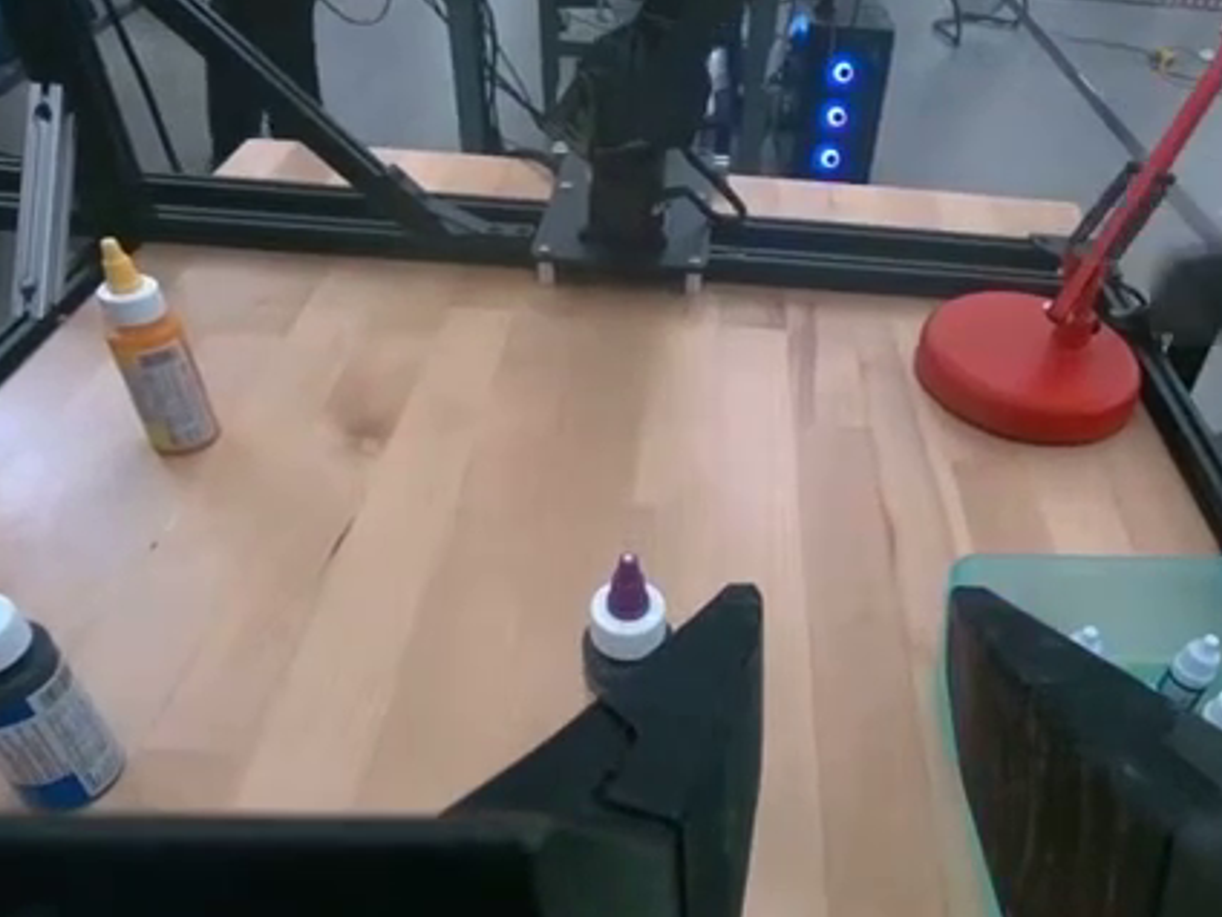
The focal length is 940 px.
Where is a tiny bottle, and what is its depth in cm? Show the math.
Pixel: (145, 335)
Edge pixels: (107, 238), (192, 452)
Size in pixels = √((192 - 107)² + (452 - 238)²) = 230 px
Actual size ≈ 11.8 cm
Distance from the camera = focal length × actual size / size in pixels = 940 × 11.8 / 230 = 48.2 cm
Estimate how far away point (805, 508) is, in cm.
52.7
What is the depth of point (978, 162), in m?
3.10
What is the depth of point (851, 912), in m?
0.36
